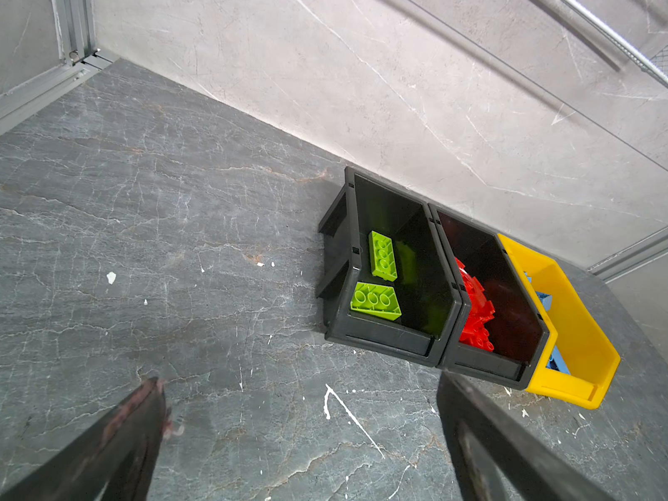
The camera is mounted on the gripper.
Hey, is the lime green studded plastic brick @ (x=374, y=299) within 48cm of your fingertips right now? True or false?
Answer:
True
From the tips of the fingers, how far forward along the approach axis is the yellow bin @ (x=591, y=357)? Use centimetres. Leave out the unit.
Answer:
18.3
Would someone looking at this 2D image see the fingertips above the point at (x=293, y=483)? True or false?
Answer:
True
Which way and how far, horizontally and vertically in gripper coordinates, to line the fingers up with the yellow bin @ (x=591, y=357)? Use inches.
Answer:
right: 14.1, down: 7.6
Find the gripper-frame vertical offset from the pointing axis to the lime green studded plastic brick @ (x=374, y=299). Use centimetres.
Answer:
down: 10.5
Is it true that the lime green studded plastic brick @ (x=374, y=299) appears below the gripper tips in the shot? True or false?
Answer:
False
